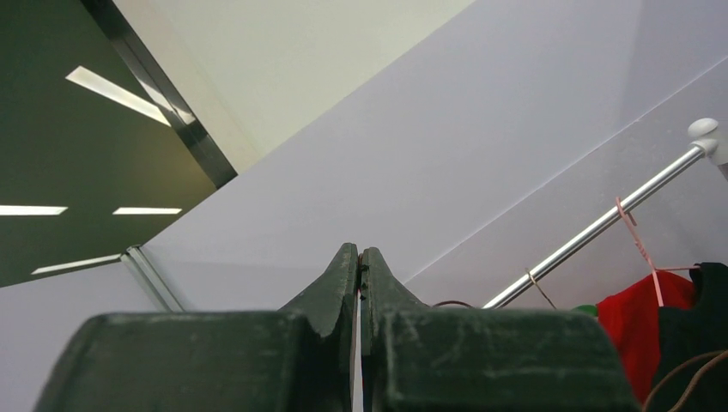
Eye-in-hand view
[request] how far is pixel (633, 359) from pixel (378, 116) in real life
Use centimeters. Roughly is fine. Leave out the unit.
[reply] 55
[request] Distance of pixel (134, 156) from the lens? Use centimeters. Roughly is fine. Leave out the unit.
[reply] 98
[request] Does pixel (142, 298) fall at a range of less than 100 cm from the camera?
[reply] yes
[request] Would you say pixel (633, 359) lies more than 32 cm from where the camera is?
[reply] yes
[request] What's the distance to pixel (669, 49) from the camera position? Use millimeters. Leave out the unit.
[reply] 685
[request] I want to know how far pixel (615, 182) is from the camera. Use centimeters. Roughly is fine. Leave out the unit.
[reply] 69
